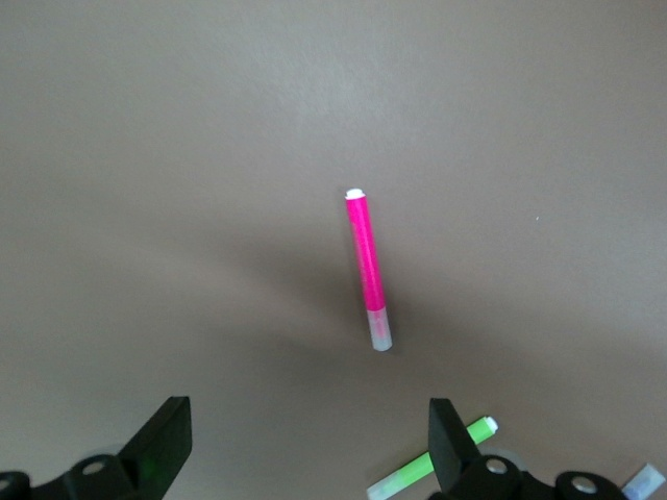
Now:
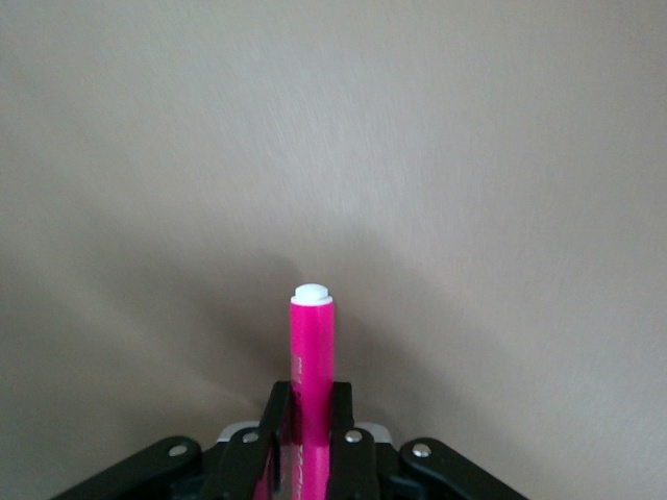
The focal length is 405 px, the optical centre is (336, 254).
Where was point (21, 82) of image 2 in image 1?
[159, 63]
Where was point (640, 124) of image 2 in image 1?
out of view
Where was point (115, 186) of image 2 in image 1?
[222, 104]
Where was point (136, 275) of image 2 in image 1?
[247, 150]
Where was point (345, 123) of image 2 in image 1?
[334, 31]
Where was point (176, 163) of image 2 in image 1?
[250, 81]
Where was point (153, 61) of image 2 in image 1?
[223, 28]
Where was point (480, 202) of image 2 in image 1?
[420, 53]
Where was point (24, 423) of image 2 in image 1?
[213, 246]
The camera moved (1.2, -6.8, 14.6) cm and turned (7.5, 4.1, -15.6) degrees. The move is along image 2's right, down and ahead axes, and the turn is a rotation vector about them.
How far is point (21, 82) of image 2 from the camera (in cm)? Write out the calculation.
Match in image 1: (159, 63)
Lens distortion: small
Without the rotation = (159, 63) rotated by (-7.5, -4.1, 15.6) degrees = (185, 77)
Parallax in x = 185 - 21 = 164 px
Pixels from centre = 185 - 336 = -151 px
Depth = (focal length * move right - pixels from centre * move ahead) / parallax = (405 * 1.2 - (-151) * 14.6) / 164 = (486 - (-2204.6)) / 164 = 2690.6 / 164 = 16.4 cm
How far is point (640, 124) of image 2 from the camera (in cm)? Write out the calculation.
Match in image 1: out of view, so can't triangulate
Depth by eye ≈ 16.7 cm
